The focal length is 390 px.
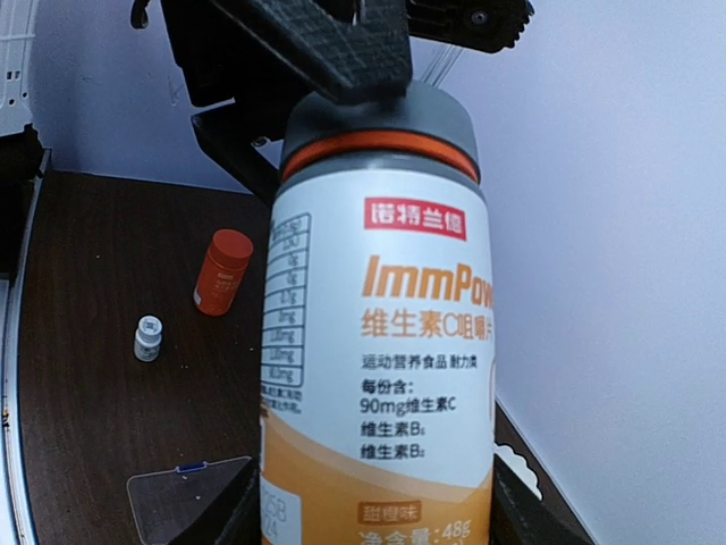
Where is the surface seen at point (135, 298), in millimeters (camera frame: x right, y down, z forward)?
(-292, 36, 422)

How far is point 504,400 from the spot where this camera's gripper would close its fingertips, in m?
0.669

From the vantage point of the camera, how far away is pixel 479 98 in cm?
74.6

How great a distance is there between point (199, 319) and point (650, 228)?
27.18 inches

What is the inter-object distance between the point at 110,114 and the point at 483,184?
717 mm

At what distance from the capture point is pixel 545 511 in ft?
0.202

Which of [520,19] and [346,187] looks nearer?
[346,187]

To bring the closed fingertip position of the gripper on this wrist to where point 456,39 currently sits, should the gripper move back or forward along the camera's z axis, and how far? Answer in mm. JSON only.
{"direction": "forward", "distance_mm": 53}

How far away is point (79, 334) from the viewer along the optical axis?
0.340m

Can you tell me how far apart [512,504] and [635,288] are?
2.001 feet

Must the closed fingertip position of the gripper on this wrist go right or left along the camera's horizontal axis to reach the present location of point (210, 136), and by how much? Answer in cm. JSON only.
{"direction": "left", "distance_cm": 6.2}

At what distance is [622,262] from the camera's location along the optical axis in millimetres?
544

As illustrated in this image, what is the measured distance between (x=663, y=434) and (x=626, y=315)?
21.6 cm

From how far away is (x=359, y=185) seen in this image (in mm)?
68

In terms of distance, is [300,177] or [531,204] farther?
[531,204]

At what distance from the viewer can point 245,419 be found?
39.2cm

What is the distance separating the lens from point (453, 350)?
0.212 ft

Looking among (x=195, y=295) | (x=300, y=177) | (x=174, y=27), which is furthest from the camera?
(x=195, y=295)

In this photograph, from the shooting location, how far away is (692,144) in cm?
45.0

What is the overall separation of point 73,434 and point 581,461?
2.441ft

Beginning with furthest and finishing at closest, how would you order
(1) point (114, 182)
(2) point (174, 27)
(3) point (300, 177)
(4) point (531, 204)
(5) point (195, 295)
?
(4) point (531, 204)
(1) point (114, 182)
(5) point (195, 295)
(2) point (174, 27)
(3) point (300, 177)

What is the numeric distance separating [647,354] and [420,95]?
0.637m

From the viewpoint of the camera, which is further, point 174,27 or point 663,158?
point 663,158

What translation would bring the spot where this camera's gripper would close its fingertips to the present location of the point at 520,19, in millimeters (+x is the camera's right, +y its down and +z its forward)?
(63, -161, 40)

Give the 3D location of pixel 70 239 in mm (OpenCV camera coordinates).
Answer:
(-407, -42, 417)

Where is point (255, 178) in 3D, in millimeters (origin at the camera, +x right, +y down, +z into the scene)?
(-40, -32, 130)

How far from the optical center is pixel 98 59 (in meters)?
0.448
